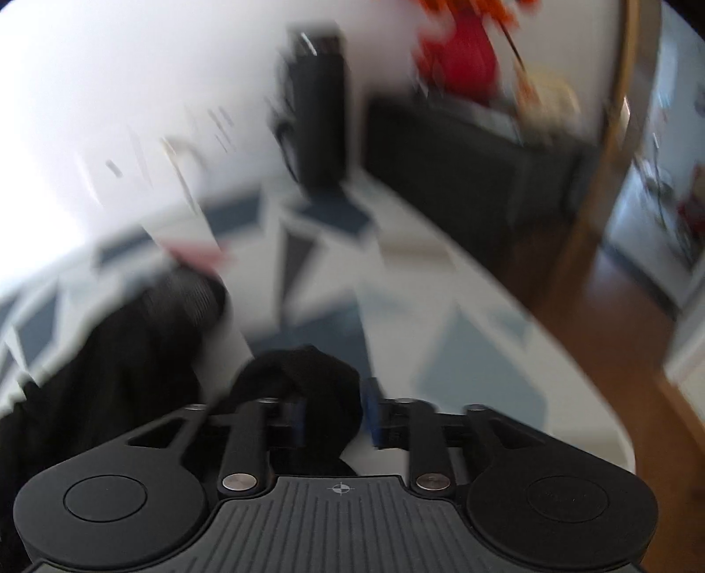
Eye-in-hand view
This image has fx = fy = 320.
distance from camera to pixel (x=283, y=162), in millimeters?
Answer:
492 mm
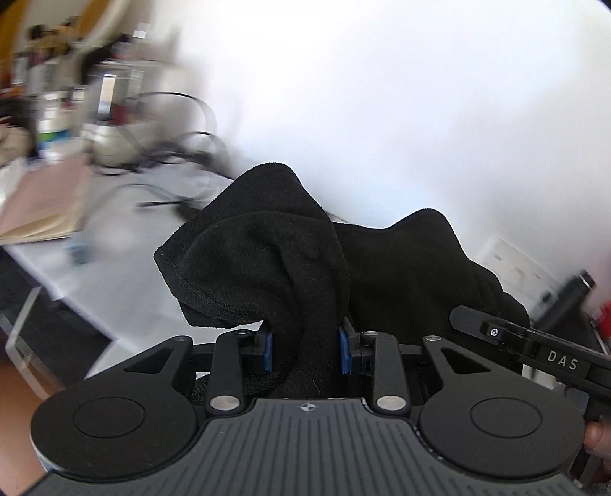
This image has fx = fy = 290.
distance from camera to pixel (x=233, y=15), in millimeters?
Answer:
476 mm
